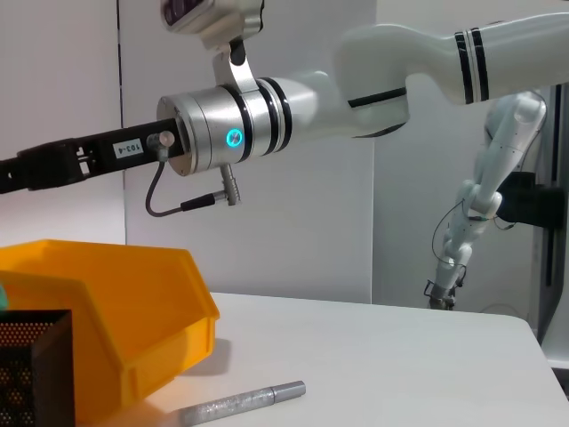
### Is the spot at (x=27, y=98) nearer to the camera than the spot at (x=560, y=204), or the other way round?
spot at (x=27, y=98)

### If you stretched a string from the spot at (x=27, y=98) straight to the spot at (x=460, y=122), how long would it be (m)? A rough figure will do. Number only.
2.3

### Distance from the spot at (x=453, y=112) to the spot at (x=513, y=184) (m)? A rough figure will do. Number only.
0.8

